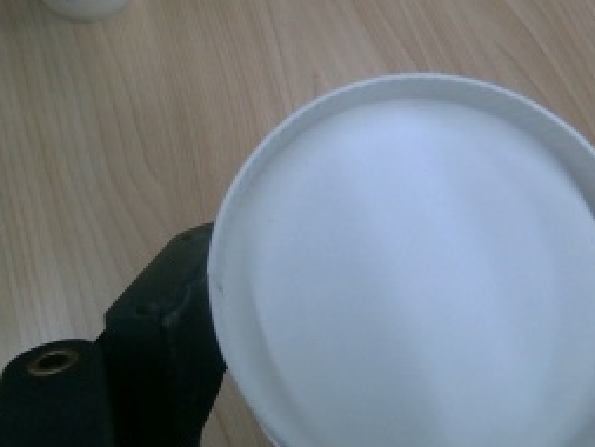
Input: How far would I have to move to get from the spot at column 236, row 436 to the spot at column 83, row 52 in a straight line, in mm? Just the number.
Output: 219
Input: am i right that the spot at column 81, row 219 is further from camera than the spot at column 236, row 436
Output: yes
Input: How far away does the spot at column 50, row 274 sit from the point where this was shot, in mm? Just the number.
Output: 254
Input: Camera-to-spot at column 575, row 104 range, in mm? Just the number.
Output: 264
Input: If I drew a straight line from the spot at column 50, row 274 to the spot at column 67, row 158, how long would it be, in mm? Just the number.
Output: 60
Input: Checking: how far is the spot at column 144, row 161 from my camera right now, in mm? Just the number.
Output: 271
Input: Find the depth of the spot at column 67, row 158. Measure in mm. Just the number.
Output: 274
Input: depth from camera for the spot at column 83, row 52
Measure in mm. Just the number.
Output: 296
